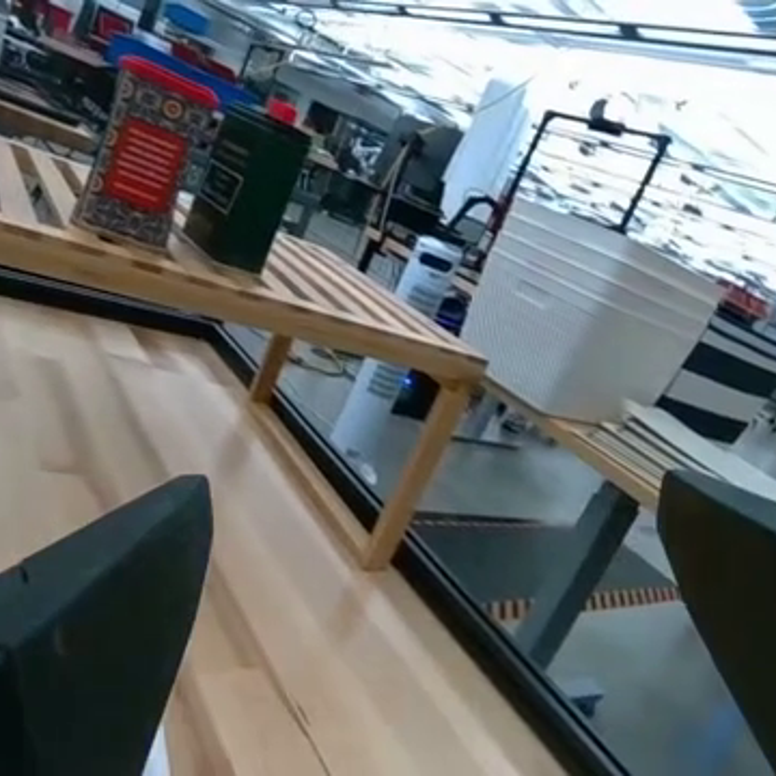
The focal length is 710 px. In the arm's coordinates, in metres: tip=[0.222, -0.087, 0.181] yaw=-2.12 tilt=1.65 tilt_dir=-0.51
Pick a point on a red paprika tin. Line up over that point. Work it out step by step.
Red paprika tin: at (164, 106)
Spot straight below the gripper: below the image
Offset right in the image: about -0.132 m
Offset up in the image: about 0.249 m
Image right, in the arm's axes = (cos(yaw), sin(yaw)) = (cos(-2.12), sin(-2.12)) = (-0.522, -0.853)
Image up, in the arm's axes = (-sin(yaw), cos(yaw)) = (0.853, -0.522)
Move = offset right * image right + offset up * image up = -0.132 * (-0.522, -0.853) + 0.249 * (0.853, -0.522) = (0.281, -0.017) m
Target = tip + move = (0.222, -0.087) + (0.281, -0.017) = (0.503, -0.104) m
Distance to move = sqrt(0.281^2 + (-0.017)^2) = 0.282 m
Already lined up (within 0.02 m)? 0.282 >= 0.02, so no
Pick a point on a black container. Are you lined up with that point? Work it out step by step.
Black container: at (261, 147)
Spot straight below the gripper: below the image
Offset right in the image: about -0.090 m
Offset up in the image: about 0.284 m
Image right, in the arm's axes = (cos(yaw), sin(yaw)) = (cos(-2.12), sin(-2.12)) = (-0.522, -0.853)
Image up, in the arm's axes = (-sin(yaw), cos(yaw)) = (0.853, -0.522)
Move = offset right * image right + offset up * image up = -0.090 * (-0.522, -0.853) + 0.284 * (0.853, -0.522) = (0.289, -0.071) m
Target = tip + move = (0.222, -0.087) + (0.289, -0.071) = (0.511, -0.158) m
Distance to move = sqrt(0.289^2 + (-0.071)^2) = 0.298 m
Lined up (within 0.02 m)? 0.298 >= 0.02, so no
